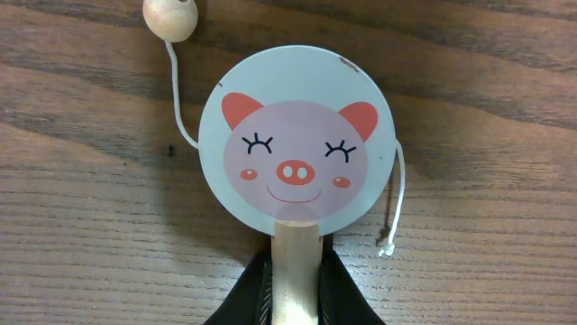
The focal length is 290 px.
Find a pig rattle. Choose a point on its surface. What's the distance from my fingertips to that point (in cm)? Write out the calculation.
Where the fingertips would meet: at (287, 267), depth ≈ 9.5 cm
Pig rattle: at (297, 145), depth ≈ 7.6 cm
Forward = object depth - fingertip depth = 7.6 - 9.5 = -1.9 cm
Right of the fingertips ≈ 0.3 cm
Down from the fingertips ≈ -3.8 cm
Distance = √(forward² + right² + down²) = √((-1.9)² + 0.3² + (-3.8)²) = 4.3 cm
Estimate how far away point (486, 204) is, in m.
0.09
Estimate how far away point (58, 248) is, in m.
0.09
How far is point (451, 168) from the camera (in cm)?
8.9
